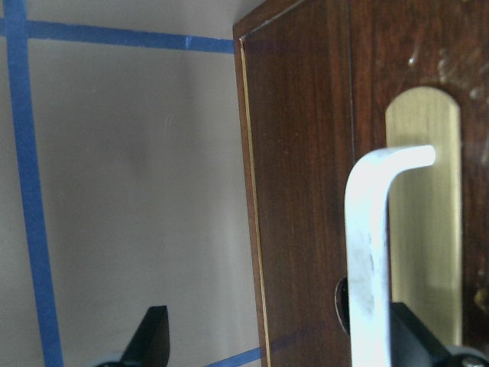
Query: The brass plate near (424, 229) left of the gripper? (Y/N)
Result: N.
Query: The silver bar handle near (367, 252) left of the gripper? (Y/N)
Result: N.
